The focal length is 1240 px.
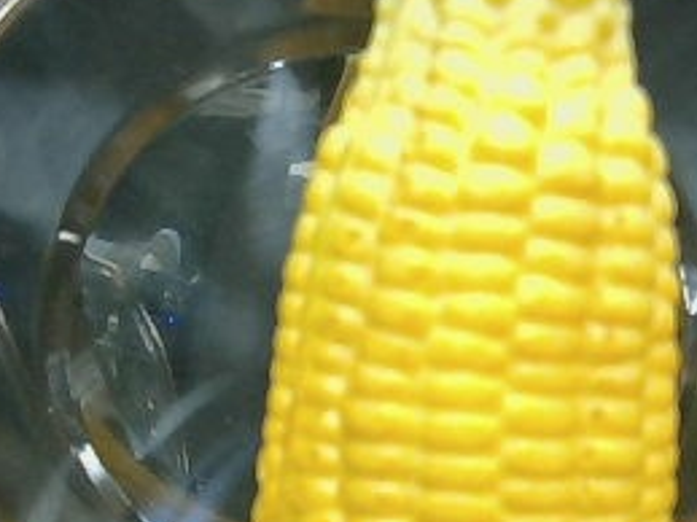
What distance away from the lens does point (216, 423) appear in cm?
26.6

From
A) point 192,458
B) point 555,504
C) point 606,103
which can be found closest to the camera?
point 555,504

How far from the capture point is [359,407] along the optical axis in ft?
0.401

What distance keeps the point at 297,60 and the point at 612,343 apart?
13.2cm

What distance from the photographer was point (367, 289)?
0.129m

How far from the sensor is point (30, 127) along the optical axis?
9.37 inches

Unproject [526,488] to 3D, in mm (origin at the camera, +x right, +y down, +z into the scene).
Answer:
(17, 22, 119)

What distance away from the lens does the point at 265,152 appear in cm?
24.6

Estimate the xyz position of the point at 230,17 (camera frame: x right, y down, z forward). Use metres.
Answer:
(-0.023, -0.048, 0.251)

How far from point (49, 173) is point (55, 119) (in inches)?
0.42

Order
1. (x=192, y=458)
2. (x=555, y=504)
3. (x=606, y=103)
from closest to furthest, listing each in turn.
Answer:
(x=555, y=504) < (x=606, y=103) < (x=192, y=458)

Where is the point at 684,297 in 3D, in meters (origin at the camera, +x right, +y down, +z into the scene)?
(0.069, 0.007, 0.255)

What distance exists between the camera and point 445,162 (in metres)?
0.137

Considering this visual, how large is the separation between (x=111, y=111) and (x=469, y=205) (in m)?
0.126

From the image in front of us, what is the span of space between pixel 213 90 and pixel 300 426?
5.25 inches

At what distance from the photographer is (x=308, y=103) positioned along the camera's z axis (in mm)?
253

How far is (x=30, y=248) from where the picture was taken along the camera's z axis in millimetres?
249

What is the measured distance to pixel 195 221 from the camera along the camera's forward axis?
25.1 cm

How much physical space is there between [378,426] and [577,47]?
0.163 ft

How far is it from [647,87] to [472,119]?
0.379 ft

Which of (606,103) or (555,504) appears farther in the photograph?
(606,103)
